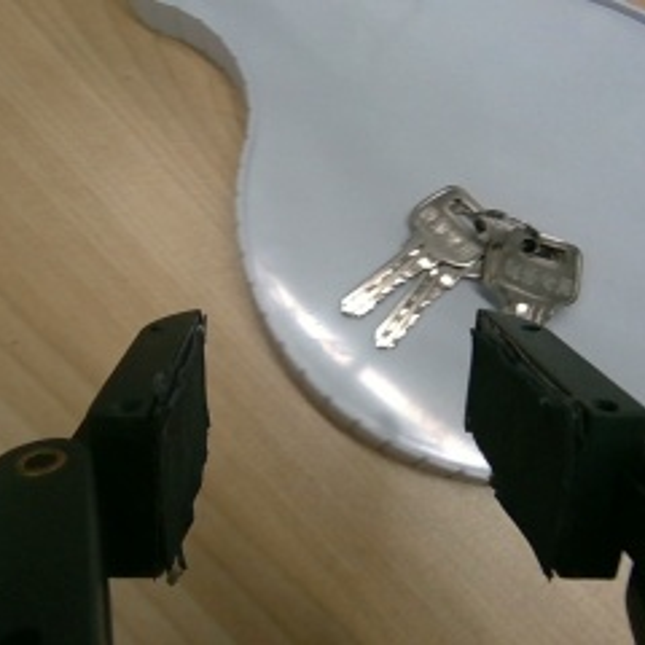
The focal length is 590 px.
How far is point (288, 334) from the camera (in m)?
0.167
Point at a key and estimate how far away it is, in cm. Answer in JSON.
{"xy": [533, 264], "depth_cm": 16.9}
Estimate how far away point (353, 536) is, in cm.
16.3
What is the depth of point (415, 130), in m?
0.187
